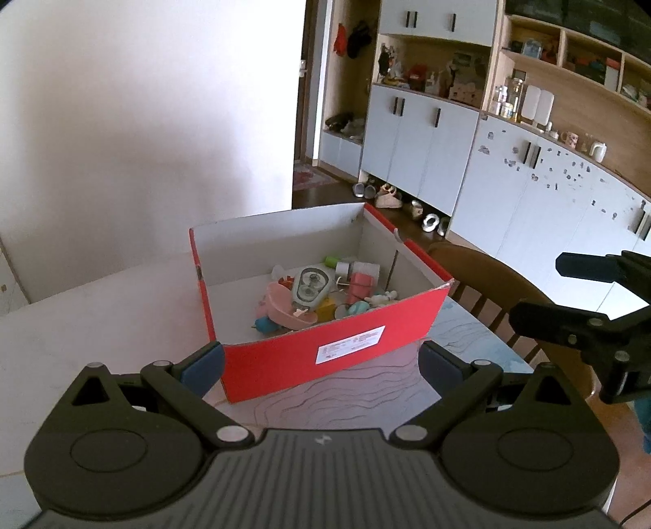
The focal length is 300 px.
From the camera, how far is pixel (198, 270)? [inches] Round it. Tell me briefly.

Roughly 13 in from the viewpoint.

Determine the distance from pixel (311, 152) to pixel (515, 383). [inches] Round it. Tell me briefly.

Just about 126 in.

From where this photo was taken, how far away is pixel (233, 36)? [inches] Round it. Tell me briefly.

Depth: 32 in.

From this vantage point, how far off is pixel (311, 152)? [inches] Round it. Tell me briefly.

Looks like 118 in.

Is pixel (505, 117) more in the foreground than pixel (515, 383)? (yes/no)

No

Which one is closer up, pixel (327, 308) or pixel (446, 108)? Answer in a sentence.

Pixel (327, 308) is closer.

